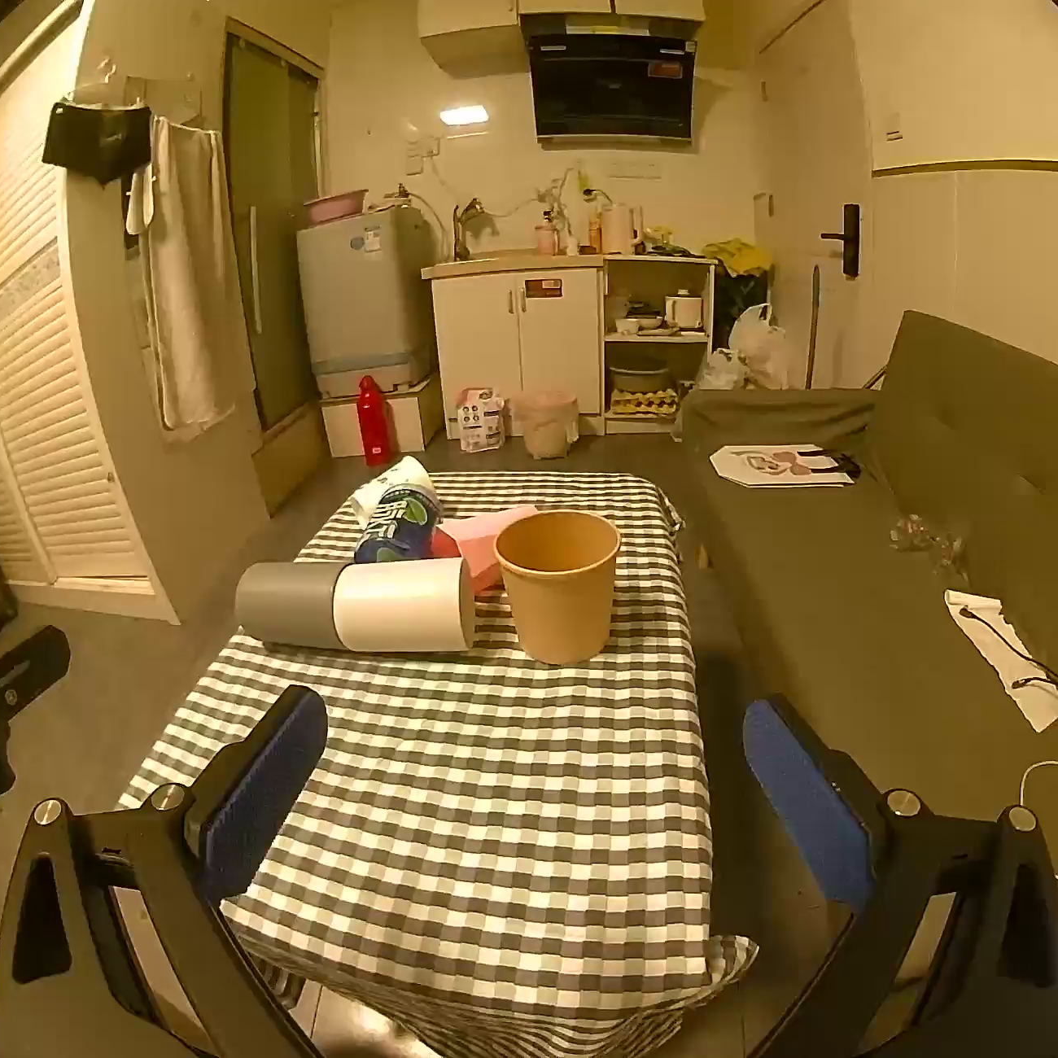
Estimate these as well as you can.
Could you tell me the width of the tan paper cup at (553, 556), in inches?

2.9 inches.

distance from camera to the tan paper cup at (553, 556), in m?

0.394 meters.

